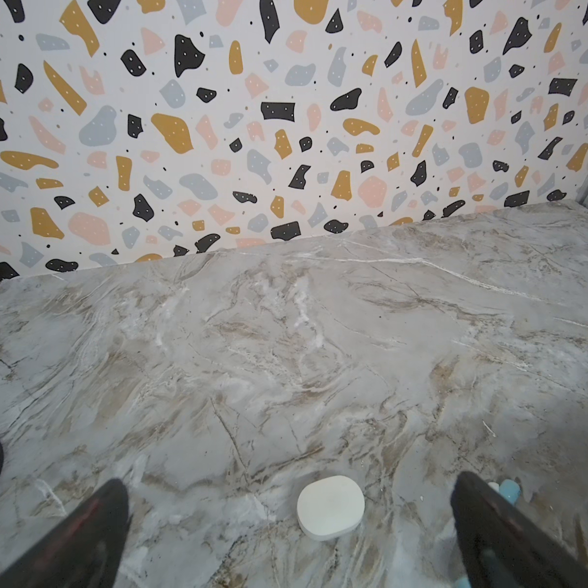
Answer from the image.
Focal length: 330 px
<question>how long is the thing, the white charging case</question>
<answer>about 2.3 inches</answer>
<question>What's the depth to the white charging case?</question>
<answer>about 11.0 inches</answer>
